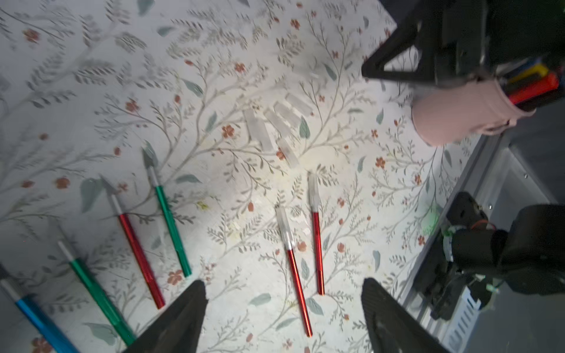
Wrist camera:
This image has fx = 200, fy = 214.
Question: What's the 3D distance the spot at (241, 173) to the flowered table at (214, 76)?
(A) 0.126 m
(B) 0.070 m
Answer: A

Question: What is the true 3D distance from the spot at (98, 295) to the spot at (270, 153)?
(A) 0.215 m
(B) 0.525 m
(C) 0.336 m
(D) 0.820 m
Answer: A

Question: How far off is the spot at (166, 194) from whoever took this picture?
(A) 0.215 m
(B) 0.142 m
Answer: A

Question: From where this photo was taken, how far away is the flowered table at (214, 76)?
(A) 0.141 m
(B) 0.259 m
Answer: B

Question: I'd like the distance from the camera to the spot at (98, 295).
(A) 0.124 m
(B) 0.178 m
(C) 0.254 m
Answer: B

Question: how far away is the spot at (241, 173) from the camera in this shot
(A) 0.246 m
(B) 0.125 m
Answer: A

Question: The spot at (270, 153) vs the spot at (380, 13): is the first one farther from the camera?
(A) Yes
(B) No
Answer: B

